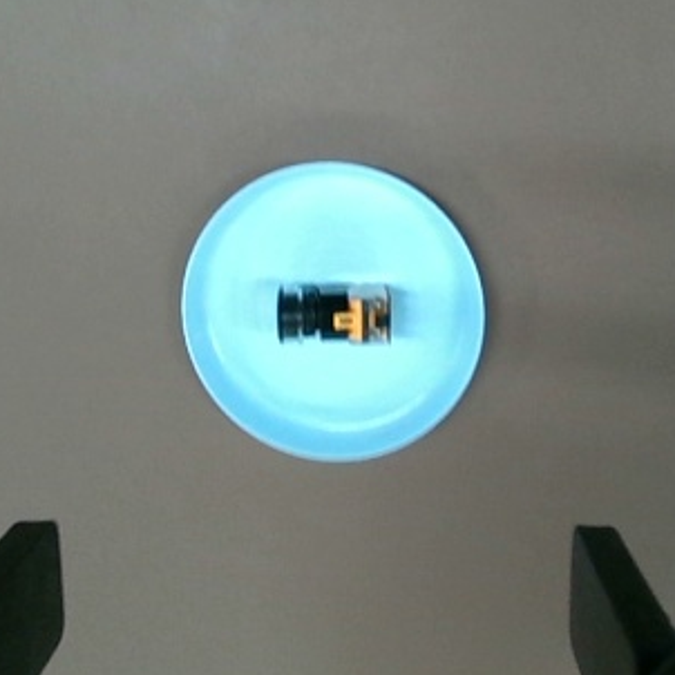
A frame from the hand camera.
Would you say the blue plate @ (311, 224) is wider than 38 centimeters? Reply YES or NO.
NO
